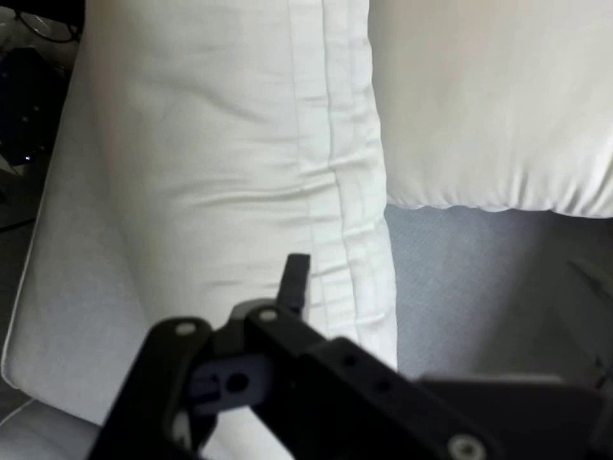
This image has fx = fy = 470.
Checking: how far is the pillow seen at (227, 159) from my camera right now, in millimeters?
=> roughly 231 mm
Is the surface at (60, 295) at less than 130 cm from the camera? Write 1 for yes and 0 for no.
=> 1
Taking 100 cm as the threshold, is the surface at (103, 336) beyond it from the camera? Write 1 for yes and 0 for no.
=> 0
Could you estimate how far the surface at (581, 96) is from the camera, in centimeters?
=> roughly 25.3 cm
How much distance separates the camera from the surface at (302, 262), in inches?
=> roughly 5.8 in
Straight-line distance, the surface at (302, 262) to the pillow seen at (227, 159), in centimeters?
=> roughly 10.1 cm
